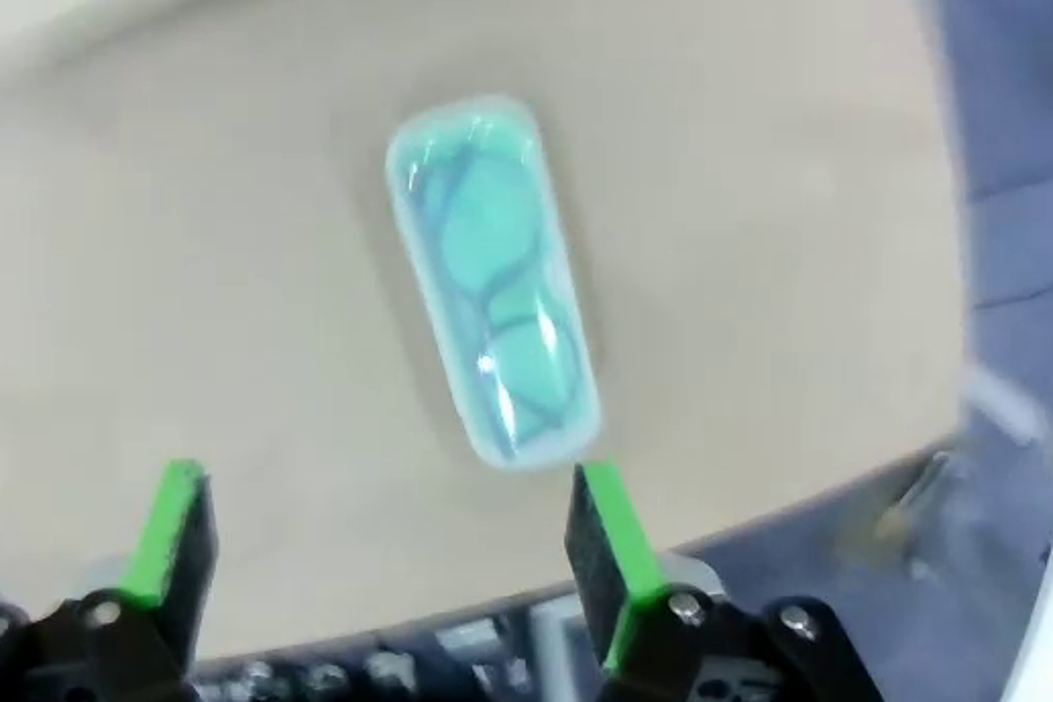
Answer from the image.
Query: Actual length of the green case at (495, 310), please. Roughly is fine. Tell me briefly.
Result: around 0.16 m
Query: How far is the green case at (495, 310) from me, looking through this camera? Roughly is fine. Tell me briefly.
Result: Its depth is about 0.30 m.
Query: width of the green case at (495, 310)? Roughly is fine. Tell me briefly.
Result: I'd estimate 0.06 m.
